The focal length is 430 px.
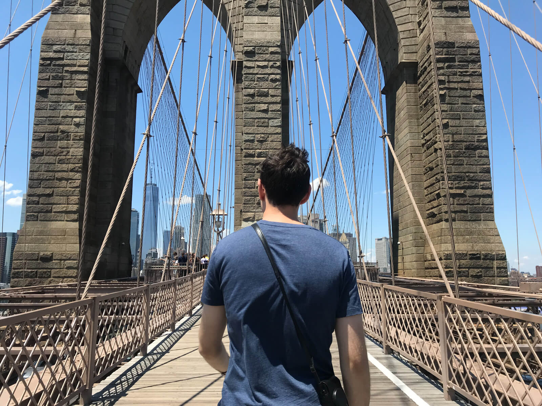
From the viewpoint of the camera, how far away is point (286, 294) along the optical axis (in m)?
1.00

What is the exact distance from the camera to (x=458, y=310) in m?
2.88

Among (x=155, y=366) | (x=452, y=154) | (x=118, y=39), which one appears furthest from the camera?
(x=118, y=39)

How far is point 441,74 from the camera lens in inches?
381

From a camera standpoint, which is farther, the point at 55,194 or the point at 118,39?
the point at 118,39

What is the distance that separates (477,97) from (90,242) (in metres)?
9.51

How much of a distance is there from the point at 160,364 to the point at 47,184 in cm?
690

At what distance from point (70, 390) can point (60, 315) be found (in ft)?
1.60

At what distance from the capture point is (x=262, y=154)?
8.74 meters

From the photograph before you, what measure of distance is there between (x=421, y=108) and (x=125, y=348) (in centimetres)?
902

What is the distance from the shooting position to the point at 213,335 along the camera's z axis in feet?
3.70

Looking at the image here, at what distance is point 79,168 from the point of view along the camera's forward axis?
9.49 m

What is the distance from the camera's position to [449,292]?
3.47 m

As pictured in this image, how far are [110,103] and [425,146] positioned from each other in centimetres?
806

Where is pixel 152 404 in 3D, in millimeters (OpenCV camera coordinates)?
(-809, 1380, 2928)

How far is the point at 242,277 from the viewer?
3.39ft

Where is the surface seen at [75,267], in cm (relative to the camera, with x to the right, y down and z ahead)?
(-418, 139, 913)

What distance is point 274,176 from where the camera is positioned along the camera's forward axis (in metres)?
1.17

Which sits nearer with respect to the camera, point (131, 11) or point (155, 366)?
point (155, 366)

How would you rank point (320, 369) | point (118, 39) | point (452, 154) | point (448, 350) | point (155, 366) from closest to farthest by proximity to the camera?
point (320, 369)
point (448, 350)
point (155, 366)
point (452, 154)
point (118, 39)

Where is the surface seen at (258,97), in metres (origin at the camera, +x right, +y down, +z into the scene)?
(-0.25, -2.22, 9.04)

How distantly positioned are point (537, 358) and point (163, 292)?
14.2 feet

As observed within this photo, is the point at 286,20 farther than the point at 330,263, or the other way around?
the point at 286,20
